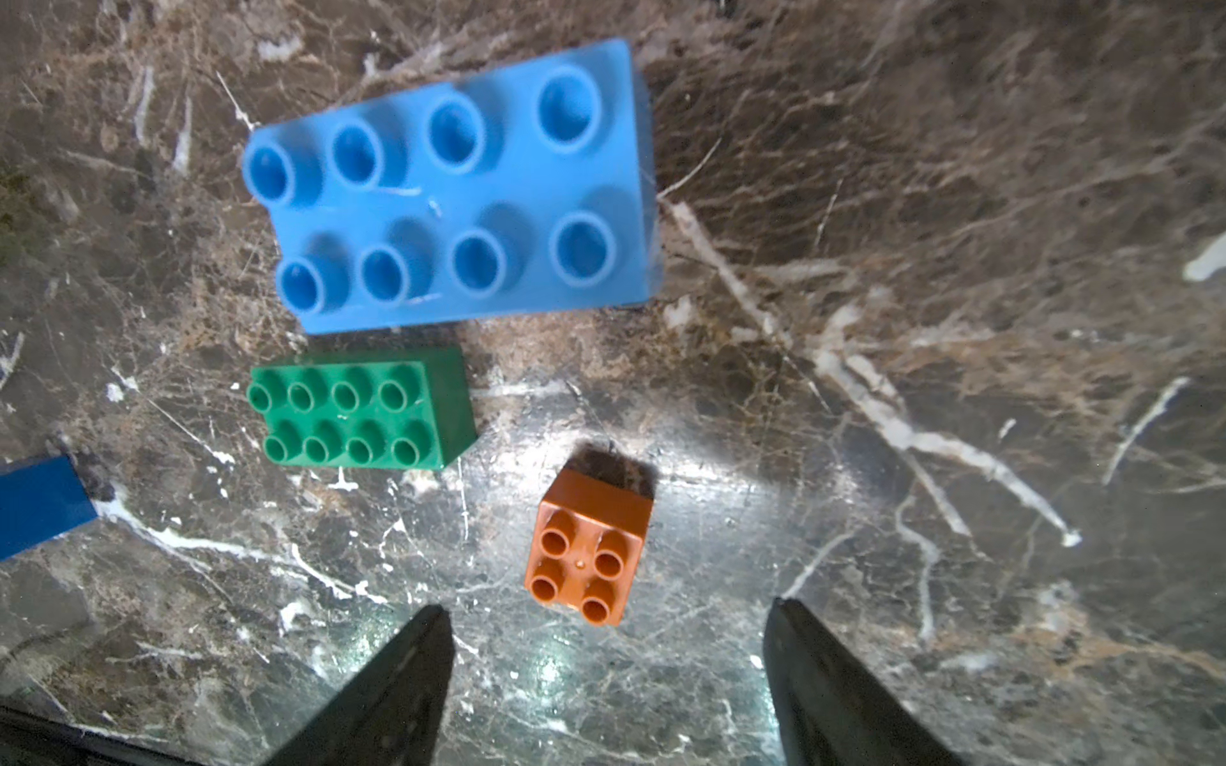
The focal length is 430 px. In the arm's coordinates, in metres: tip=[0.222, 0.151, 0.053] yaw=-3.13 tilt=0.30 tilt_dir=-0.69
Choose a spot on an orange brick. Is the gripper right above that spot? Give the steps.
Orange brick: pixel (589, 553)
Where the gripper would land: (636, 545)
Error right in the image ≈ -0.014 m
Error up in the image ≈ -0.005 m
Image right, in the arm's axes = (cos(yaw), sin(yaw)) = (cos(-3.13), sin(-3.13)) = (-1.000, -0.012)
Image up, in the arm's axes = (-sin(yaw), cos(yaw)) = (0.012, -1.000)
Move = error right × image right + error up × image up = -0.014 × (-1.000, -0.012) + (-0.005) × (0.012, -1.000) = (0.014, 0.005) m
Target = tip + move = (0.222, 0.151) + (0.014, 0.005) = (0.236, 0.156) m
Length of the move = √(0.014² + 0.005²) = 0.015 m
Lined up (within 0.02 m)? 0.015 < 0.02, so yes
